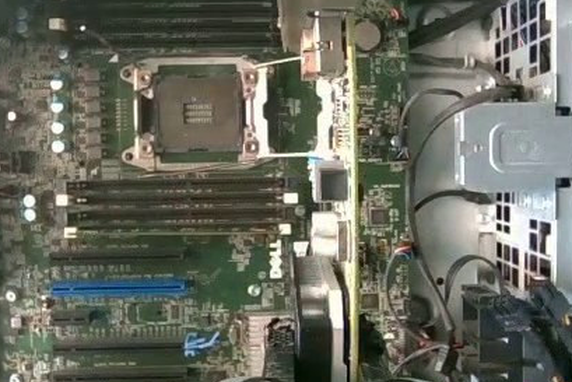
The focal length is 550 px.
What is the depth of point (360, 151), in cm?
38.4
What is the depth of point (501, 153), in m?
0.30
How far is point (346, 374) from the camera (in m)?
0.13
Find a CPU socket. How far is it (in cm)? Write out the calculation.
Location: (197, 105)
Edge pixels: (135, 114), (262, 112)
Apparent size = sqrt((262 - 135)^2 + (114 - 112)^2) = 127 px
Real size: about 8.6 cm
Depth = focal length * real size / apparent size = 550 * 8.6 / 127 = 37.2 cm
